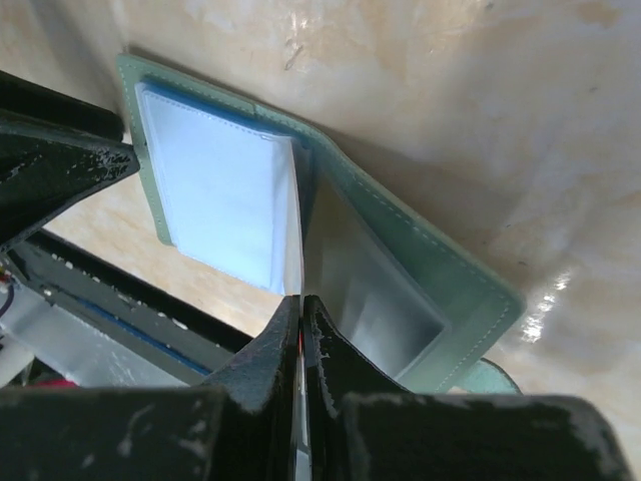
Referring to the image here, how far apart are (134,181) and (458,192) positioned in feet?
0.535

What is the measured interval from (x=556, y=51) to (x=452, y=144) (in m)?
0.033

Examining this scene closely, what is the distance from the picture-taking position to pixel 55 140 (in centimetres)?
15.0

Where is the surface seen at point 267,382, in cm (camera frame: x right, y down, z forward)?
(-0.9, 2.5, 7.6)

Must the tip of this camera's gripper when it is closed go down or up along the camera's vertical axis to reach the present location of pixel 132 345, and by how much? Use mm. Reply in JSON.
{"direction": "down", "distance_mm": 81}

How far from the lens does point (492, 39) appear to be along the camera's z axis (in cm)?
9.7

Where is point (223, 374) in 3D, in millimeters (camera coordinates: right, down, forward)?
(-18, 25, 81)

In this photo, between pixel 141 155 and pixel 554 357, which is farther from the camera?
pixel 141 155

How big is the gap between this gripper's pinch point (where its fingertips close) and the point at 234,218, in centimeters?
5.4

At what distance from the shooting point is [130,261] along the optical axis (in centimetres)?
29.5

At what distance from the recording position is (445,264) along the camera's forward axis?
0.464 feet

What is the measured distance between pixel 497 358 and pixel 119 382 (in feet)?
1.870

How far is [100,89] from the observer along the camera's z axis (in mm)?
181

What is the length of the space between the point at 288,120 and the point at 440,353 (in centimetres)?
10.0

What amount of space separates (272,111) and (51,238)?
1.032 feet

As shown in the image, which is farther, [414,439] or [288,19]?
[288,19]

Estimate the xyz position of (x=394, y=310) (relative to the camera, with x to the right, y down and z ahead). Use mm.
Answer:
(27, 26, 162)

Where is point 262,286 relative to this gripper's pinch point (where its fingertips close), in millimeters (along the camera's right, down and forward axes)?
(-22, 0, 59)

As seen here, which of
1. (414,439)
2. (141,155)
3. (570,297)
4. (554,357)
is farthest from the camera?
(141,155)

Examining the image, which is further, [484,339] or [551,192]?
[484,339]

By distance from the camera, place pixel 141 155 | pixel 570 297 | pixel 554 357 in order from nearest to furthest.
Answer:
pixel 570 297
pixel 554 357
pixel 141 155

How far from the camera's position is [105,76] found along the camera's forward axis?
173mm

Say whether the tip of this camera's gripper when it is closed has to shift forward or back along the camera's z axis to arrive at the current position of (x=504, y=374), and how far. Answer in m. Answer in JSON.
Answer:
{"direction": "forward", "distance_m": 0.023}

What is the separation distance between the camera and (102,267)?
1.131 feet

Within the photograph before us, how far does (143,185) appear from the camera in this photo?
0.678 ft

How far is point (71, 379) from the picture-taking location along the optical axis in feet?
2.786
